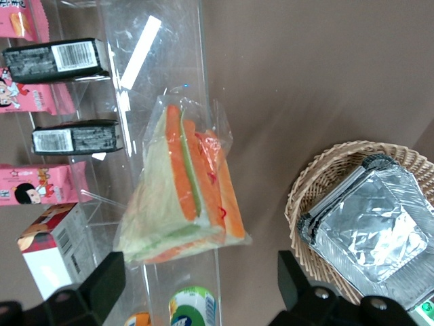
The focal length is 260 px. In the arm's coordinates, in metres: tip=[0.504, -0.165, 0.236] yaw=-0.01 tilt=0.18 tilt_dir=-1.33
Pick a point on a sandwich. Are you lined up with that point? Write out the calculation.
Sandwich: at (187, 193)
Going straight down, the gripper lands at: (203, 245)
Error right in the picture ≈ -0.007 m
Error up in the picture ≈ 0.037 m
Picture right, in the arm's axes = (cos(yaw), sin(yaw)) = (cos(-0.01), sin(-0.01)) = (1.000, -0.010)
Picture up, in the arm's axes = (-sin(yaw), cos(yaw)) = (0.010, 1.000)
Move = error right × picture right + error up × picture up = -0.007 × (1.000, -0.010) + 0.037 × (0.010, 1.000) = (-0.007, 0.037) m
Target = tip + move = (0.504, -0.165) + (-0.007, 0.037) = (0.497, -0.128) m
Distance to move = √((-0.007)² + 0.037²) = 0.038 m
Lined up (within 0.02 m)? 0.038 ≥ 0.02, so no
